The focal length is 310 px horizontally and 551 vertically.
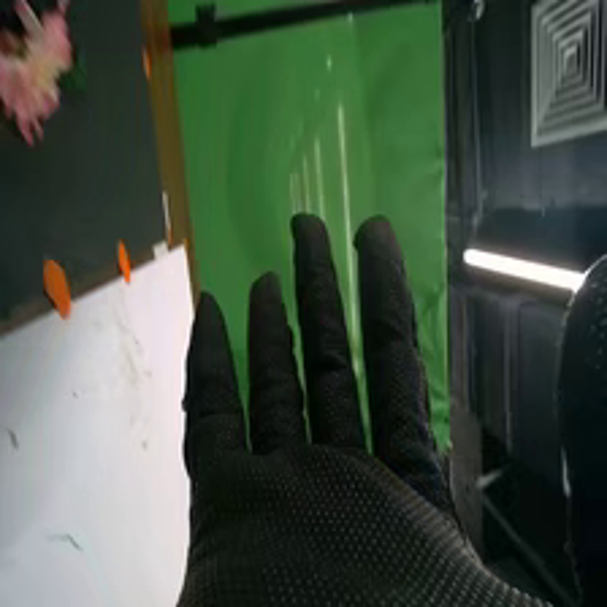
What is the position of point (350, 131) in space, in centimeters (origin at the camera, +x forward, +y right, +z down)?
(142.9, 20.8, -44.7)

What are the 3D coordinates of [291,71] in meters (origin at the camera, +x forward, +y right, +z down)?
(1.361, -0.068, -0.576)

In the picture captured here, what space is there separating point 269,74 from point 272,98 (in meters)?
0.059

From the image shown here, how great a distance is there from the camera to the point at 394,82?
1459mm

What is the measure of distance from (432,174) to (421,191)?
76 millimetres

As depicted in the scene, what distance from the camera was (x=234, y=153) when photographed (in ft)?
4.439

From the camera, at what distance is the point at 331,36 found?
4.521 ft

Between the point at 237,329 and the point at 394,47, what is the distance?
106.0cm

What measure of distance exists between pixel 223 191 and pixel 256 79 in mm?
310

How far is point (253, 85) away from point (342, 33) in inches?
16.89

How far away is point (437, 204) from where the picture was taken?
59.55 inches

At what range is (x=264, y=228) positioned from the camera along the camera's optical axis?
4.598ft

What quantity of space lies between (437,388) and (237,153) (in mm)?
1208

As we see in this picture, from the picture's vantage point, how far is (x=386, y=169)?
1.461 metres

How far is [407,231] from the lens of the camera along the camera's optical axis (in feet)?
4.873

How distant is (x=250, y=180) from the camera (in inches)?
54.04

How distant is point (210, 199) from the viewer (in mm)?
1359

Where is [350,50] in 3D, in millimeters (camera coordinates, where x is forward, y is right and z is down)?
(1402, 204, -650)
